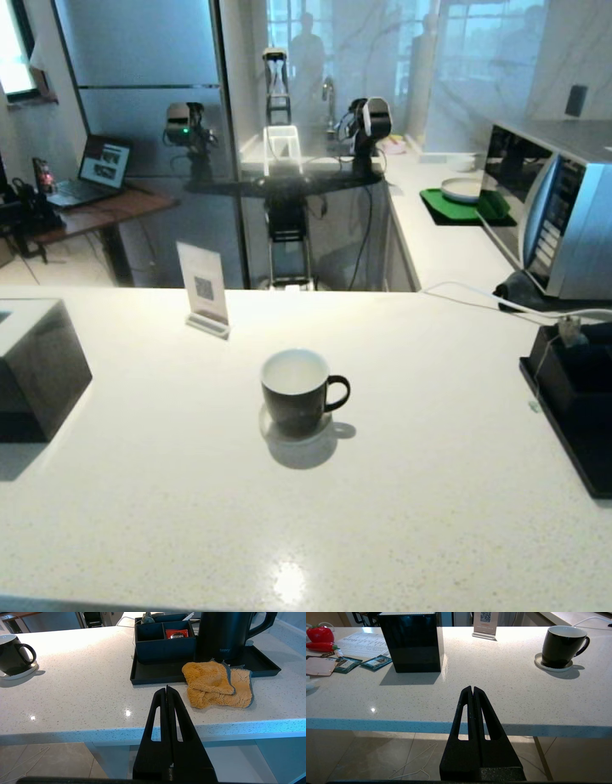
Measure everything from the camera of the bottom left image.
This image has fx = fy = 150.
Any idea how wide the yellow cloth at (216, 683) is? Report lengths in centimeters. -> I'd put it at 13.5 cm.
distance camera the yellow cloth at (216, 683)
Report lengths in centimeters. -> The camera is 31.5 cm from the yellow cloth at (216, 683).
